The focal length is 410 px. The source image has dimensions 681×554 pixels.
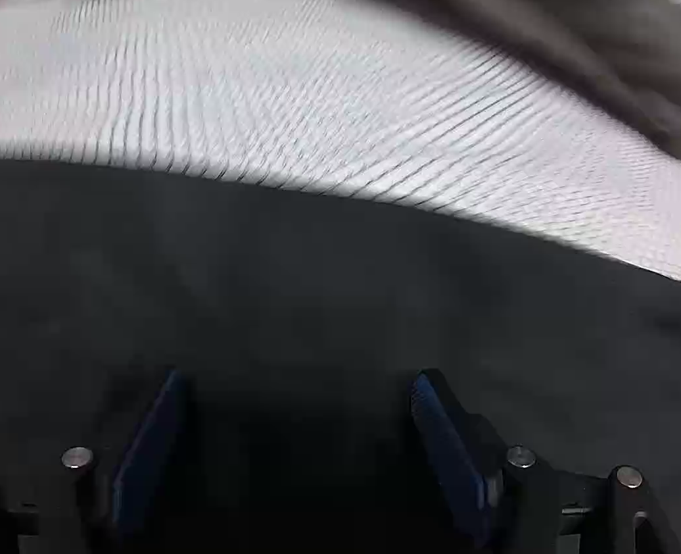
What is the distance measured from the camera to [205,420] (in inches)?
4.54

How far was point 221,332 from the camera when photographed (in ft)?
0.435

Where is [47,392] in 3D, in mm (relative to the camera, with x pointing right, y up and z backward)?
(-98, -41, -107)

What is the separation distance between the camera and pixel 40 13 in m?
0.312

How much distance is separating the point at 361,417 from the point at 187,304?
0.072m

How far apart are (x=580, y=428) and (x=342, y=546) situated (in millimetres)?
102

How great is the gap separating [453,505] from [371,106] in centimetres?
21.9

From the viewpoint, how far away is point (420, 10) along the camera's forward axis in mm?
343

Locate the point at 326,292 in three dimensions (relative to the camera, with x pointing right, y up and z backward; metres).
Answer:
(-0.005, -0.006, -0.149)

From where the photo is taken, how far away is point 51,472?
0.180 feet

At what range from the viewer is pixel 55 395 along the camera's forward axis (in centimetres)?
10.7

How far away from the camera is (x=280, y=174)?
188 millimetres

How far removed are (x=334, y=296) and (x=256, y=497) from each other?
2.99 inches

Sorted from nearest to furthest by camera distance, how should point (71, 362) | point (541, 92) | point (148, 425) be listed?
point (148, 425) < point (71, 362) < point (541, 92)

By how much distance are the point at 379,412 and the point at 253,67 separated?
0.761 feet

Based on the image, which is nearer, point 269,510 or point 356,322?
point 269,510

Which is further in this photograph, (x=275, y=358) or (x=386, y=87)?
(x=386, y=87)

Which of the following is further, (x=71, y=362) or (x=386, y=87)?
(x=386, y=87)

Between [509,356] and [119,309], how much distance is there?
14.8 centimetres

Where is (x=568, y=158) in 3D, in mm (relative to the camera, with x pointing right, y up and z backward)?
(161, 80, -240)

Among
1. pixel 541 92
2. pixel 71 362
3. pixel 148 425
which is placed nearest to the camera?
pixel 148 425

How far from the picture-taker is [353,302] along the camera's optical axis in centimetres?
14.9

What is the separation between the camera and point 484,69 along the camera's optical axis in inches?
11.30
